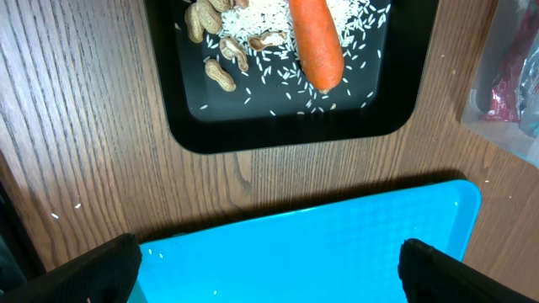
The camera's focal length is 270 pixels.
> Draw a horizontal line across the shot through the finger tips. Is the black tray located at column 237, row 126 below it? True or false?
false
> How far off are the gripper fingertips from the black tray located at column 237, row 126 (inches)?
about 5.8 inches
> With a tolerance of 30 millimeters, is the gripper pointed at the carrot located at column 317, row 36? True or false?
false
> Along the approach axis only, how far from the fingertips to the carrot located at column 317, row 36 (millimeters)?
about 132 millimeters
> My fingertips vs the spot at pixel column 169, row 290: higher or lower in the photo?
higher
